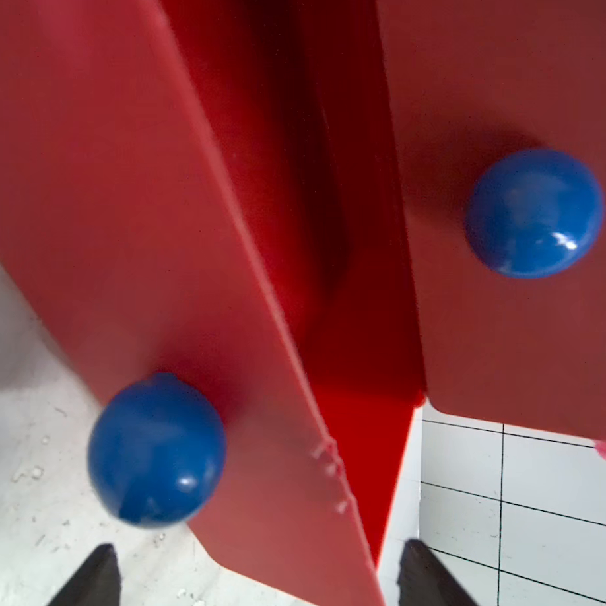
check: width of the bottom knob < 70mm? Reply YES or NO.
YES

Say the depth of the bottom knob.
approx. 90mm

